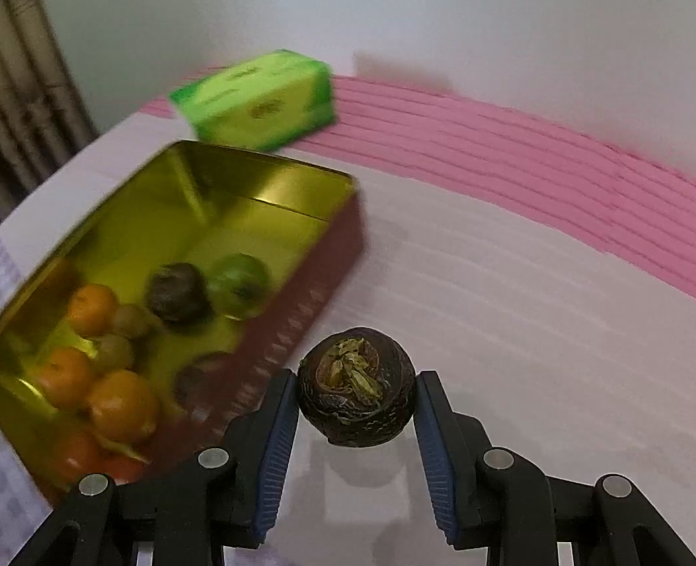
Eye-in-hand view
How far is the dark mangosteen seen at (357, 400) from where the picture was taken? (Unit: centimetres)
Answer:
approx. 11 centimetres
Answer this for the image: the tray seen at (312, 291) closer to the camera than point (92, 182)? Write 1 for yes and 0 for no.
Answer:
1
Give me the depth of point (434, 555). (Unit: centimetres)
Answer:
approx. 15 centimetres
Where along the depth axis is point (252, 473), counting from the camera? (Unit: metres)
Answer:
approx. 0.08 metres
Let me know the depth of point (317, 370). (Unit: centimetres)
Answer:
approx. 11 centimetres
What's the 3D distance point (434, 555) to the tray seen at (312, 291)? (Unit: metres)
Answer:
approx. 0.14 metres
